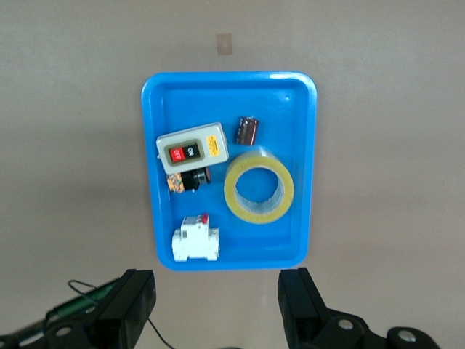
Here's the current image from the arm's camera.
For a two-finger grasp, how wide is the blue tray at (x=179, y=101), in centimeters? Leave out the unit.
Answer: 26.3
